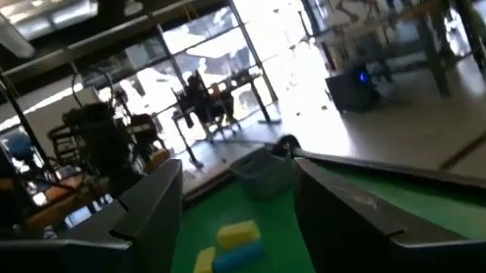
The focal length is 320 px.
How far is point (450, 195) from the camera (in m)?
0.361
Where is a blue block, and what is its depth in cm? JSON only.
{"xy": [238, 256], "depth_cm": 39.4}
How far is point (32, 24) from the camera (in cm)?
247.2
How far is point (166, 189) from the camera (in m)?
0.080
